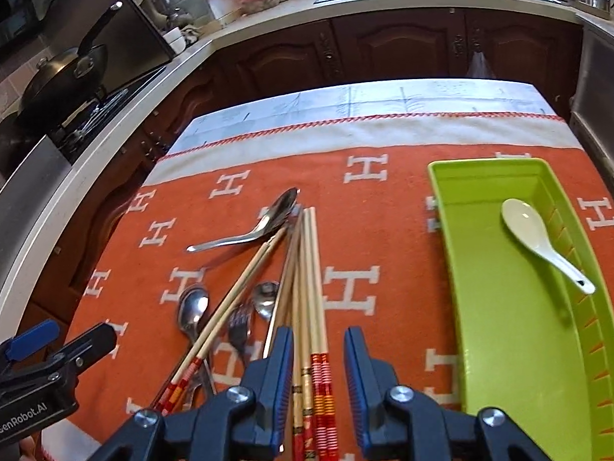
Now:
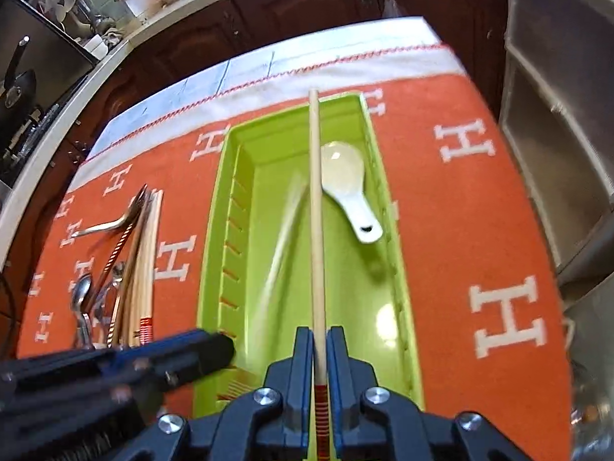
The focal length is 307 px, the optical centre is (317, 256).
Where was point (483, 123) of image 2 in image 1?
[608, 201]
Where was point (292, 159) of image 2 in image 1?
[471, 206]
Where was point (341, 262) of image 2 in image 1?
[538, 306]
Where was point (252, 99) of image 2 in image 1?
[403, 133]
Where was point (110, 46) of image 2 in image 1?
[188, 43]
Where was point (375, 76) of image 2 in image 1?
[519, 138]
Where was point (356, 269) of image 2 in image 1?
[549, 313]
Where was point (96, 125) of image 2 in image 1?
[173, 120]
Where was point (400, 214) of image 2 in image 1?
hidden
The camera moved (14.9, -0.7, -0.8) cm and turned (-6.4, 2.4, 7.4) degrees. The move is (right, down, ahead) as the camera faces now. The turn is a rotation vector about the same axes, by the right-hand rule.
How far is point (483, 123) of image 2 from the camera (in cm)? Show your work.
Same point in image 1: (608, 201)
Lens distortion: too large to triangulate
Estimated depth ≈ 22.6 cm
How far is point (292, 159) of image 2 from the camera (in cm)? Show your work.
Same point in image 1: (471, 206)
Lens distortion: too large to triangulate
Estimated depth ≈ 26.1 cm
